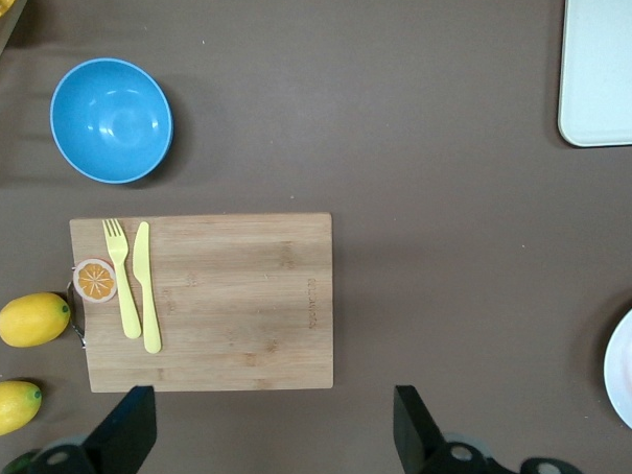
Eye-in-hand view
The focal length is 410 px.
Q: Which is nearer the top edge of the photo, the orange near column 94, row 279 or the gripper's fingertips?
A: the orange near column 94, row 279
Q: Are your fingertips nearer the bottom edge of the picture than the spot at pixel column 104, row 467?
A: no
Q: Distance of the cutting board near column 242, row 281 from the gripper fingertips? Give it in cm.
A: 36.2
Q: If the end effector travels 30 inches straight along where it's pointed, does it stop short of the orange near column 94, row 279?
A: no
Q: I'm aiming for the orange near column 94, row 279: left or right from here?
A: left
